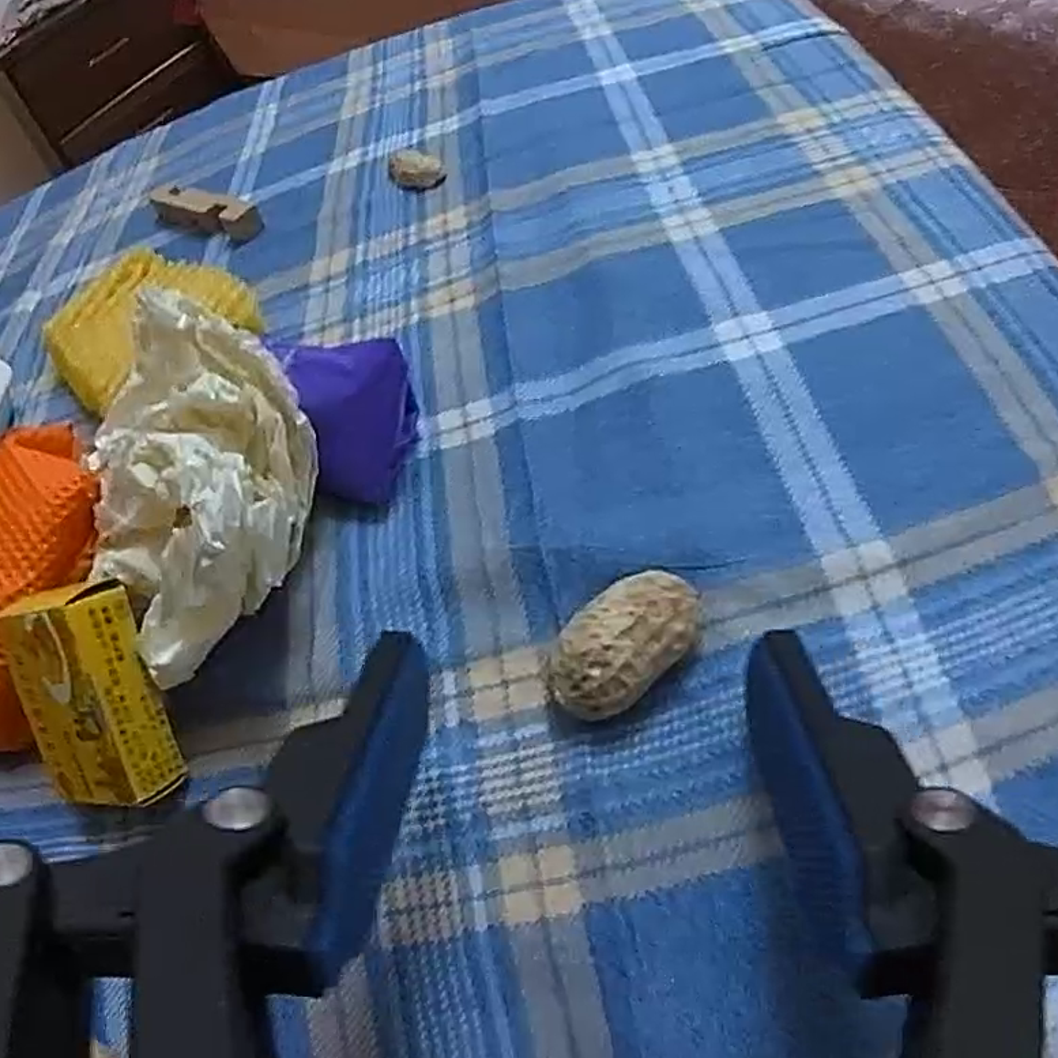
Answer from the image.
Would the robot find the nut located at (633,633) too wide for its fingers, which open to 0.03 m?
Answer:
No
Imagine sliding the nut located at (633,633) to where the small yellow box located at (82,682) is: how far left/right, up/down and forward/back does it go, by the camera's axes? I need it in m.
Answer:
Left 0.098 m / down 0.013 m / back 0.005 m
